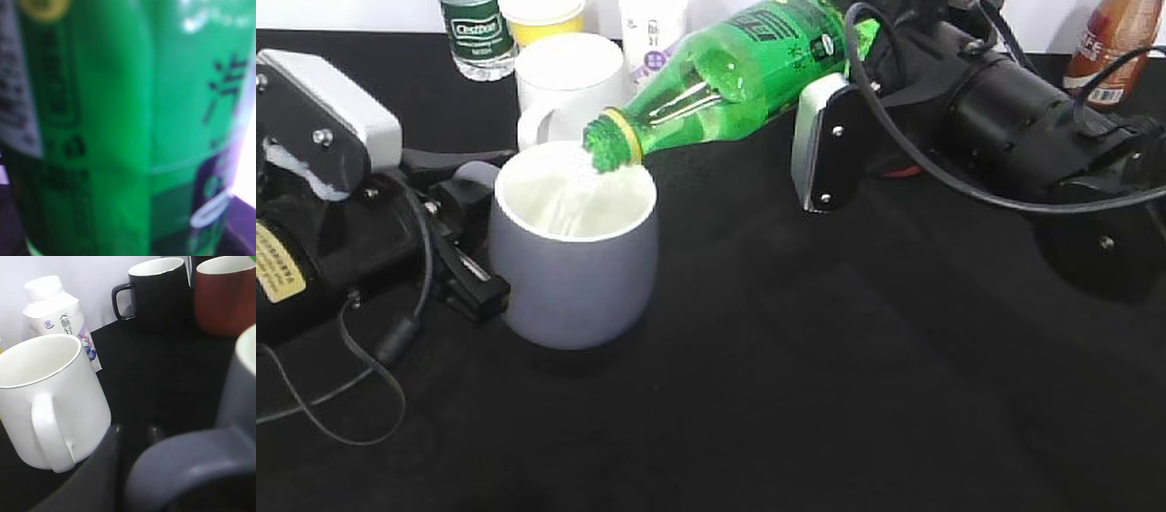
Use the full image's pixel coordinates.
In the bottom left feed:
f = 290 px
[INFO] estimated width of the black mug at [160, 288] (centimeters): 11.0
[INFO] the black mug at [160, 288] camera distance (centimeters): 38.5
[INFO] the white mug at [47, 397] z-depth (centimeters): 20.1
[INFO] the red-brown mug at [230, 292] depth estimate (centimeters): 33.5
